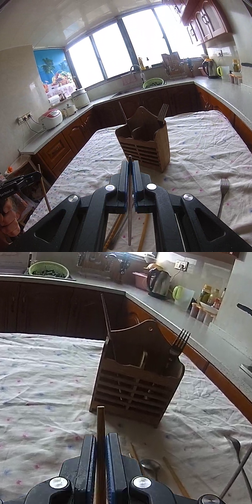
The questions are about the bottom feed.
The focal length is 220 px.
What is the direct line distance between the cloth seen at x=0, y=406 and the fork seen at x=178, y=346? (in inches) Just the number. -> 14
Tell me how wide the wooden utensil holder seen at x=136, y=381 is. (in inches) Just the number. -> 6
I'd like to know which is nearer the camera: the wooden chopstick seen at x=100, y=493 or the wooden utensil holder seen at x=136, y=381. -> wooden chopstick
